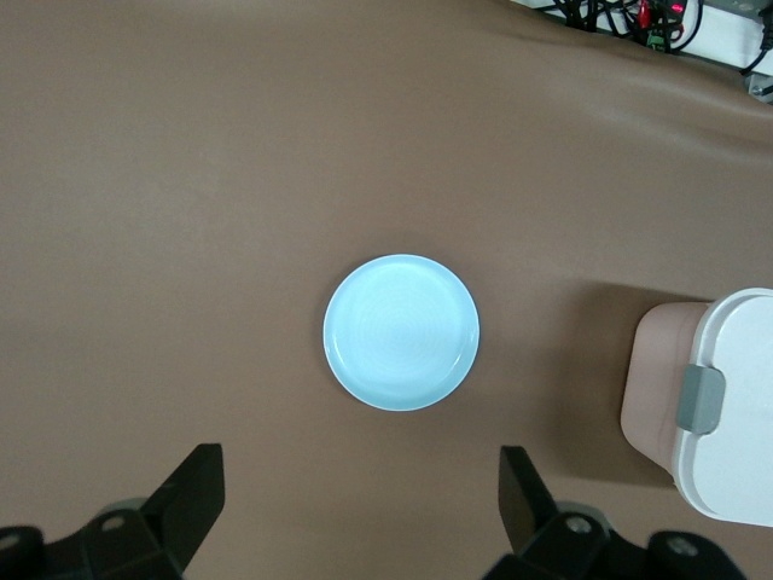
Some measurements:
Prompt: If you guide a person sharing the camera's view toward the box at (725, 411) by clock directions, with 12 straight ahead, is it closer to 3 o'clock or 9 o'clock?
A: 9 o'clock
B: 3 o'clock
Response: B

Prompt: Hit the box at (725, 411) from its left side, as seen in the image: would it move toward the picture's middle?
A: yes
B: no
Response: B

